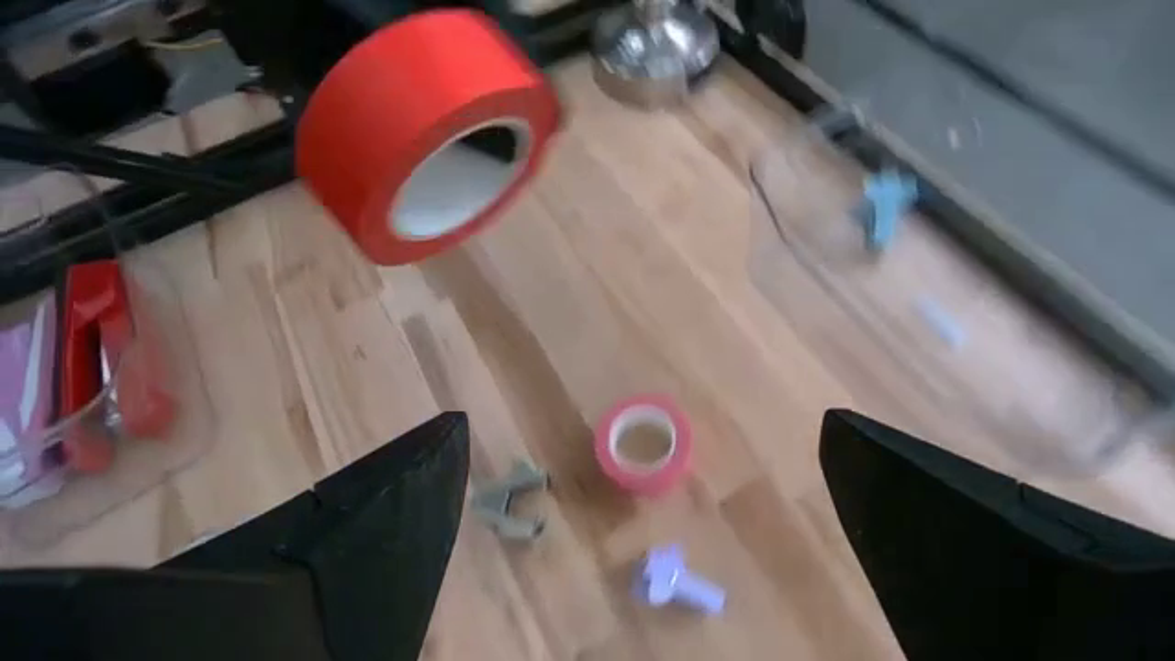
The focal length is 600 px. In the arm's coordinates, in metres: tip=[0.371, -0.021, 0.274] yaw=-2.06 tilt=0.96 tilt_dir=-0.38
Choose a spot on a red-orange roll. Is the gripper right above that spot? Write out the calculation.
Red-orange roll: at (423, 134)
Where the gripper would land: (694, 634)
Error right in the picture ≈ -0.044 m
Error up in the picture ≈ 0.058 m
Picture right, in the arm's axes = (cos(yaw), sin(yaw)) = (cos(-2.06), sin(-2.06)) = (-0.470, -0.883)
Picture up, in the arm's axes = (-sin(yaw), cos(yaw)) = (0.883, -0.470)
Move = error right × picture right + error up × picture up = -0.044 × (-0.470, -0.883) + 0.058 × (0.883, -0.470) = (0.072, 0.012) m
New position = tip + move = (0.371, -0.021) + (0.072, 0.012) = (0.443, -0.009) m
Length of the move = √(0.072² + 0.012²) = 0.073 m
Lined up (within 0.02 m)? 0.073 ≥ 0.02, so no
